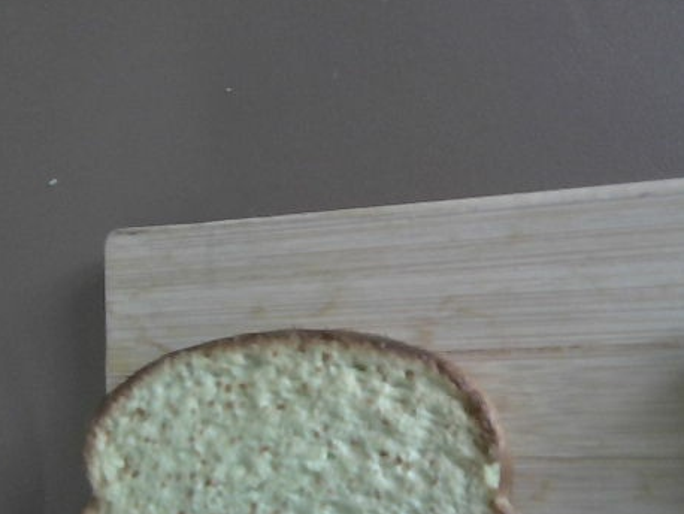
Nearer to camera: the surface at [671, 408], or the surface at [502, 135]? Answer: The surface at [671, 408].
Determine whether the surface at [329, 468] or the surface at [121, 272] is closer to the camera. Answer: The surface at [329, 468].
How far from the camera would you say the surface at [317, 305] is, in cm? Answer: 18.5 cm.
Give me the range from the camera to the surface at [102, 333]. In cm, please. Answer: 22.1 cm.
